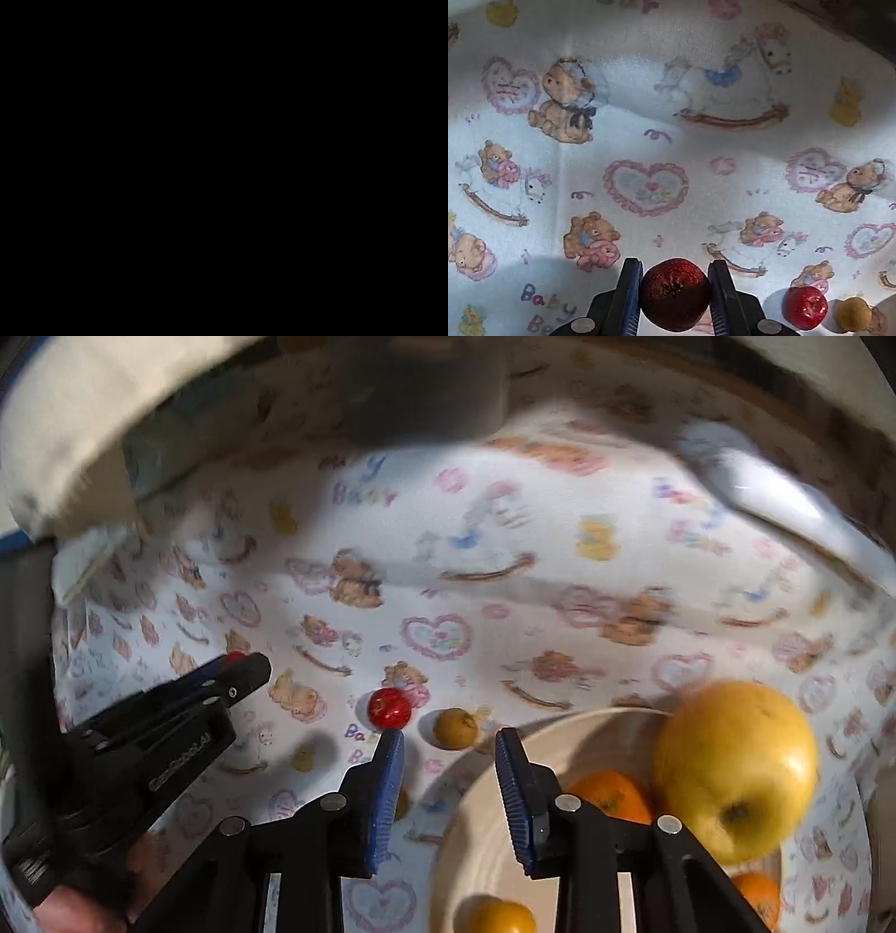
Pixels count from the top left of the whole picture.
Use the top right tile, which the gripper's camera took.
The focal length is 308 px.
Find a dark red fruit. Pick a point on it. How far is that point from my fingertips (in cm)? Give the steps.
Where the fingertips would meet: at (671, 269), depth: about 13.1 cm
Dark red fruit: at (675, 294), depth: about 10.7 cm
Ahead = object depth - fingertip depth = 10.7 - 13.1 = -2.4 cm
Right of the fingertips: about 0.2 cm
Down from the fingertips: about 0.3 cm
Distance = sqrt(ahead^2 + right^2 + down^2) = sqrt((-2.4)^2 + 0.2^2 + 0.3^2) = 2.4 cm
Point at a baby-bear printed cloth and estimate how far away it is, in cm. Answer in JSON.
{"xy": [623, 135], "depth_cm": 11.7}
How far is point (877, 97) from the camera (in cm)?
9.7
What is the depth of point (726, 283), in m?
0.10
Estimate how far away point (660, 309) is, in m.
0.11
